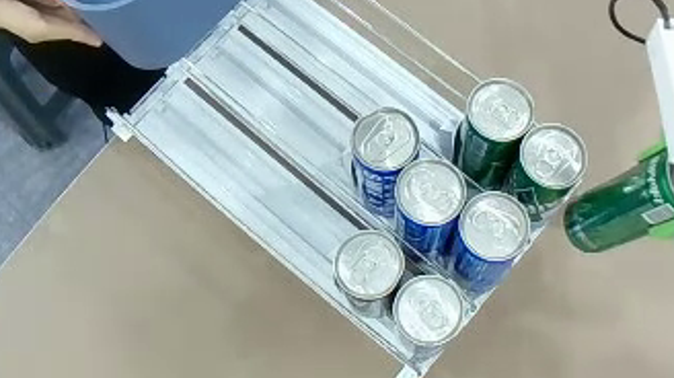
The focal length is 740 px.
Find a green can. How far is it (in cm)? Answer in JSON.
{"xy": [500, 111], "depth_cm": 54.9}
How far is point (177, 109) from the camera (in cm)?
69.6
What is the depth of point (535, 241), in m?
0.67
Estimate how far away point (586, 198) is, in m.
0.57
